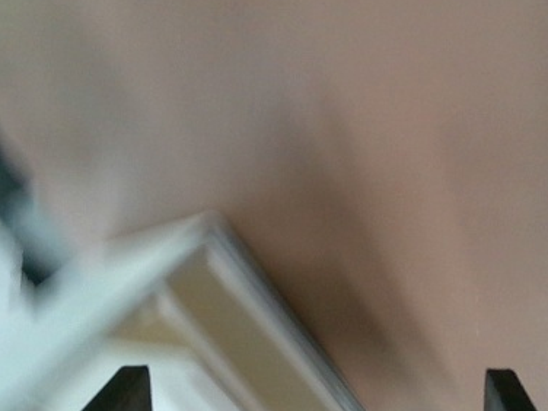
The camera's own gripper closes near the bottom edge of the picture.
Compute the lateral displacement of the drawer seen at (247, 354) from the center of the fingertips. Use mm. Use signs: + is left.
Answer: 93
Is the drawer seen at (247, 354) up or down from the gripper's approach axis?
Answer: down
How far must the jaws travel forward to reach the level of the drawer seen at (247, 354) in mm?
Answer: 370
